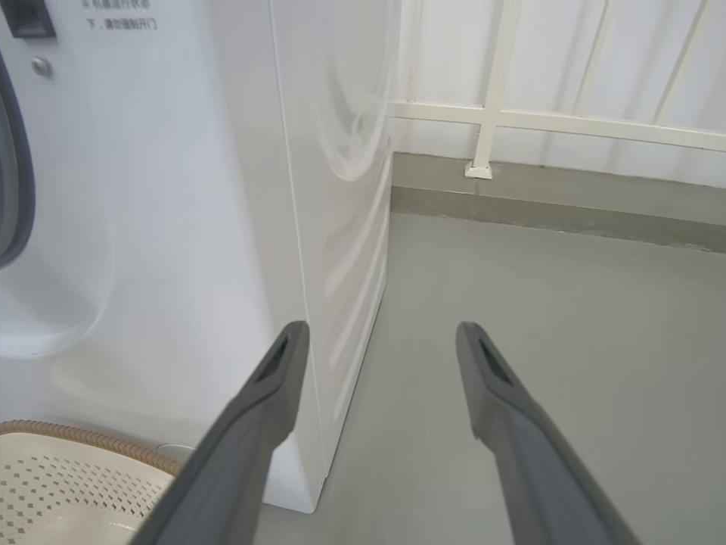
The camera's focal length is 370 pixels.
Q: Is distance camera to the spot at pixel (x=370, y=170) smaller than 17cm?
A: no
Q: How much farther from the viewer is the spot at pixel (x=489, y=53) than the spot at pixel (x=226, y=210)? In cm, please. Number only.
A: 64.2
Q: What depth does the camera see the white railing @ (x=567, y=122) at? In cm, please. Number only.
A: 82.3
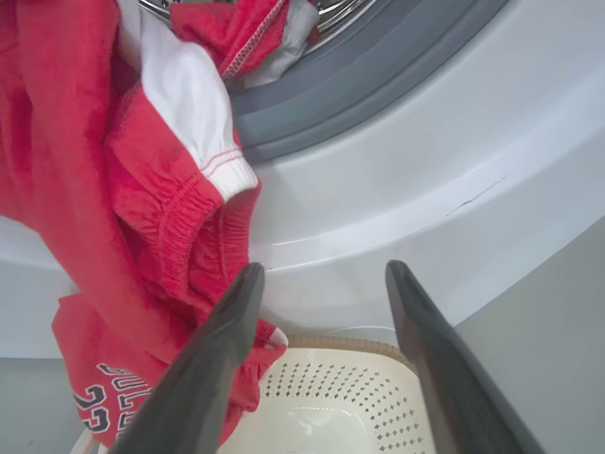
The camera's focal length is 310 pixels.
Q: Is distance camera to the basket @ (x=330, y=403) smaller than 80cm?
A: yes
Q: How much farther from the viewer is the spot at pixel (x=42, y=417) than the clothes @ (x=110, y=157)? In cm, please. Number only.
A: 21.7
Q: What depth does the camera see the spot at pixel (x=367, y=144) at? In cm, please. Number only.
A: 16.3
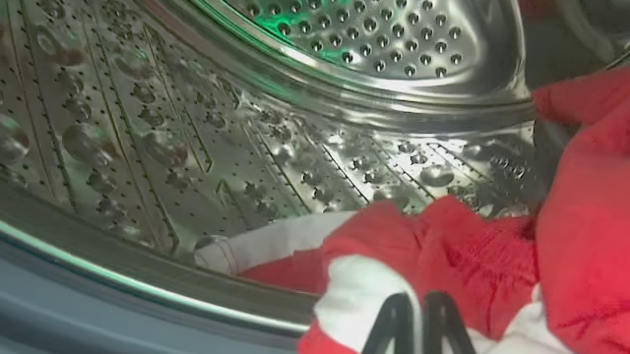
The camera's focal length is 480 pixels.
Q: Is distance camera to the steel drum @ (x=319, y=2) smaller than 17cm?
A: no
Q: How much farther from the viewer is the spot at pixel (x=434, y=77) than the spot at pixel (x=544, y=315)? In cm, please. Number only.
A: 27.5
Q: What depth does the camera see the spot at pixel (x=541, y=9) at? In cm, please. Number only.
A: 34.7
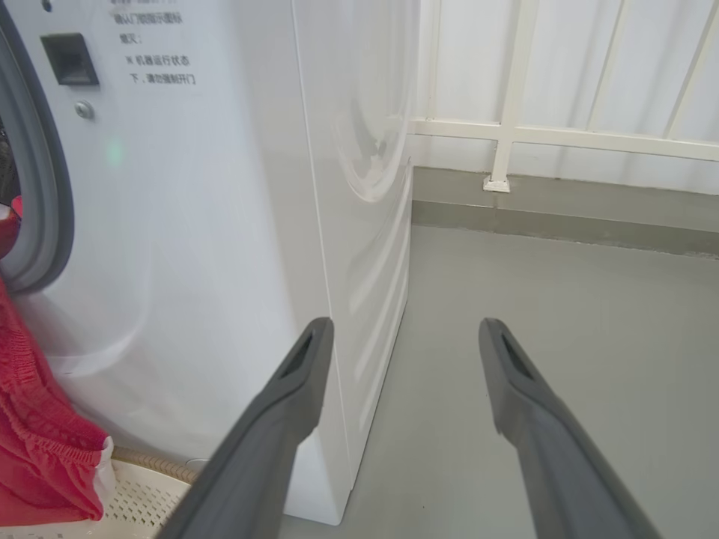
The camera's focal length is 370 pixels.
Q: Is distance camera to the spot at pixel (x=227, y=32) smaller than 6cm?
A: no
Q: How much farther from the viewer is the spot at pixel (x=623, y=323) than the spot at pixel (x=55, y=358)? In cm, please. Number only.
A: 29.2
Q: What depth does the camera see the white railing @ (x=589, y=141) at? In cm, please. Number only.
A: 81.2
